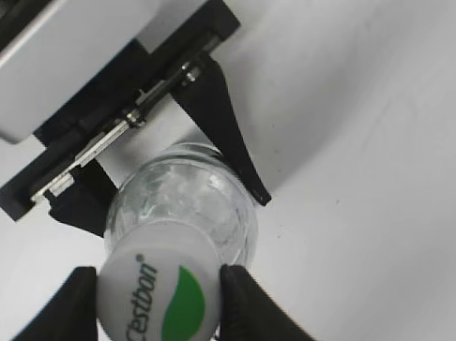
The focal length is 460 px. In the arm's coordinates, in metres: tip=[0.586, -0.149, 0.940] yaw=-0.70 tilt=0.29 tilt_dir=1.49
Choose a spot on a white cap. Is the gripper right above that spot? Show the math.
White cap: at (158, 303)
Where the gripper would land: (160, 303)
Offset right in the image ≈ 0.002 m
Offset up in the image ≈ 0.008 m
Image right, in the arm's axes = (cos(yaw), sin(yaw)) = (cos(-0.70), sin(-0.70)) = (0.765, -0.644)
Image up, in the arm's axes = (-sin(yaw), cos(yaw)) = (0.644, 0.765)
Move = offset right × image right + offset up × image up = 0.002 × (0.765, -0.644) + 0.008 × (0.644, 0.765) = (0.007, 0.005) m
Goal = tip + move = (0.586, -0.149) + (0.007, 0.005) = (0.593, -0.144) m
Length of the move = √(0.007² + 0.005²) = 0.009 m
Lined up (within 0.02 m)? 0.009 < 0.02, so yes
